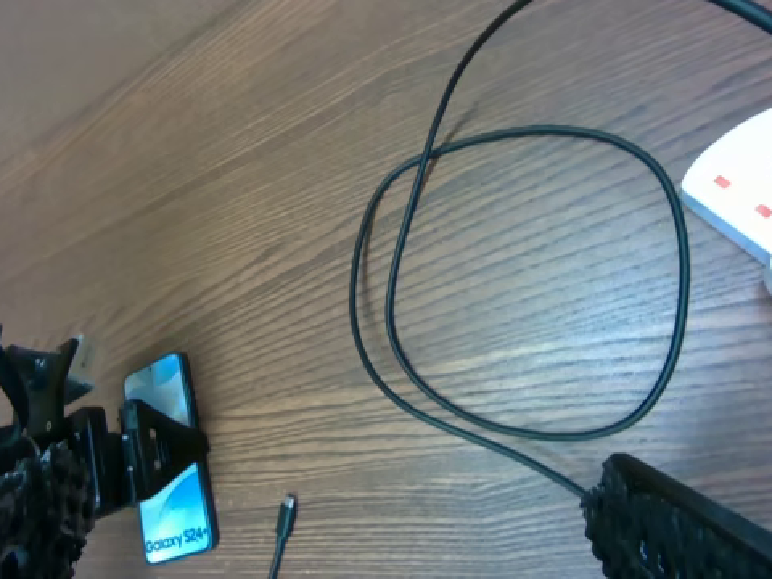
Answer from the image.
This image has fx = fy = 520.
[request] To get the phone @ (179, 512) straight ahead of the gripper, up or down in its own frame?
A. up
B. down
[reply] B
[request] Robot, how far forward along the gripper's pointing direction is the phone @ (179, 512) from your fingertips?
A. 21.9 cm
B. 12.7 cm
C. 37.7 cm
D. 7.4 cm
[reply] A
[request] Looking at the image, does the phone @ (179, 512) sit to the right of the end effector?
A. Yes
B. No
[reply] B
